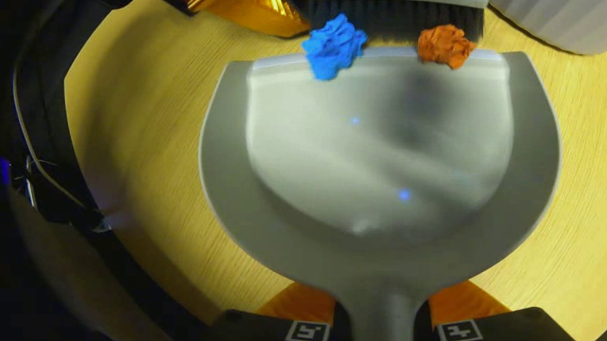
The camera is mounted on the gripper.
<question>How far back from the lens is the dustpan at [379, 174]? Report lengths in inches.</question>
<answer>5.9 inches.</answer>
<question>How far from the camera would you say the spot at [454, 264] is? Report lengths in inches.</question>
<answer>4.0 inches.</answer>
<question>Depth-wise, how much farther is the spot at [270, 273] than the spot at [427, 43]? Report lengths in inches.</question>
<answer>2.2 inches.</answer>
<question>does the camera sit more than 4 inches from the blue paper wad at [334, 46]</question>
<answer>Yes.</answer>
